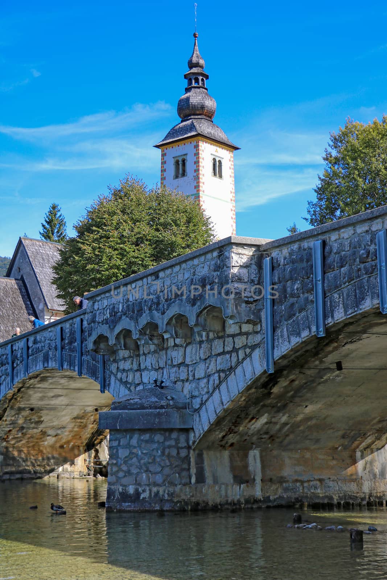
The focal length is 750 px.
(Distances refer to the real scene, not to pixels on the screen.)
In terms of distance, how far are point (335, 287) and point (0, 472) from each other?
1633 cm

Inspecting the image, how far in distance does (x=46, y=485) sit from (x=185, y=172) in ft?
90.0

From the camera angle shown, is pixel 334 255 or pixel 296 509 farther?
pixel 296 509

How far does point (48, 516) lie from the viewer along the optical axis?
1241 centimetres

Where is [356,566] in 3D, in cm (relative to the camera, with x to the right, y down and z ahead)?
(165, 280, 756)

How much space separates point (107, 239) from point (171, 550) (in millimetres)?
18813

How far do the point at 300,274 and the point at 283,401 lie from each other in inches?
110

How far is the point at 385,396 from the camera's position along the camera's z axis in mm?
12055

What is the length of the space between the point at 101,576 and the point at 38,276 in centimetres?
3330

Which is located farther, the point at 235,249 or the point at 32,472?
the point at 32,472

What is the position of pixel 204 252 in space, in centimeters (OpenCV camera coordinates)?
(16, -54, 1072)

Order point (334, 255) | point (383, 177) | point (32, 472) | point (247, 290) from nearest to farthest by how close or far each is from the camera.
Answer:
point (334, 255)
point (247, 290)
point (32, 472)
point (383, 177)

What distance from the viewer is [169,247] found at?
1074 inches

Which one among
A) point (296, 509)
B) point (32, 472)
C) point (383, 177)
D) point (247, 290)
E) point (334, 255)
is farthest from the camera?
point (383, 177)

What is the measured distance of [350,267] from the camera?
8.28m

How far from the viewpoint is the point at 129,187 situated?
2900cm

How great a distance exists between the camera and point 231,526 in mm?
10211

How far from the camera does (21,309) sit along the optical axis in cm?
3822

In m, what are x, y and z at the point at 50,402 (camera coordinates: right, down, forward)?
(-3.96, 3.12, 20.69)

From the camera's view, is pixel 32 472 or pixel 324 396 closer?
pixel 324 396

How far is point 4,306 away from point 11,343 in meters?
18.8

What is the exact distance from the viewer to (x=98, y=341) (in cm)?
1397

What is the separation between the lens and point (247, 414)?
11.2m
